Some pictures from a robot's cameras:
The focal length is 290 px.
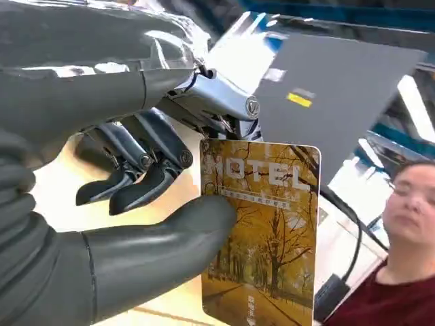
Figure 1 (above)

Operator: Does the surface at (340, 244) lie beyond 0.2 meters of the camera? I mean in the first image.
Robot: yes
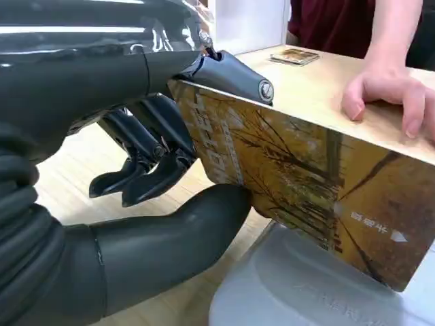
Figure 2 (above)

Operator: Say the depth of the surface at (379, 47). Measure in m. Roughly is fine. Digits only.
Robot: 0.35
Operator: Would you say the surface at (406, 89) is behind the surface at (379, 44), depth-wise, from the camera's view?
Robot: no
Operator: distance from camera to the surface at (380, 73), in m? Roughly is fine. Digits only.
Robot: 0.31
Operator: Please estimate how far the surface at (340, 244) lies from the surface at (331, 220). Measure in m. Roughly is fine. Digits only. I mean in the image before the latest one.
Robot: 0.04
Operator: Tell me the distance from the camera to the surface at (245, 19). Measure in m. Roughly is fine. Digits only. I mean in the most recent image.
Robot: 0.48
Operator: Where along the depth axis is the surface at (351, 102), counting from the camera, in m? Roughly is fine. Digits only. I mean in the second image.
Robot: 0.28
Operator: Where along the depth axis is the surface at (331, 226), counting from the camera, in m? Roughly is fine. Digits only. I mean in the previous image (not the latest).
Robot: 0.39
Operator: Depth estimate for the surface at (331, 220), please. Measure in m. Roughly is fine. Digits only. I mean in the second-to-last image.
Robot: 0.38
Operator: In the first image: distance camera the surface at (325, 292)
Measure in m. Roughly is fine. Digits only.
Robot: 0.39
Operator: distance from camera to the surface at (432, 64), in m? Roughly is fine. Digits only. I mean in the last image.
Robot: 0.65
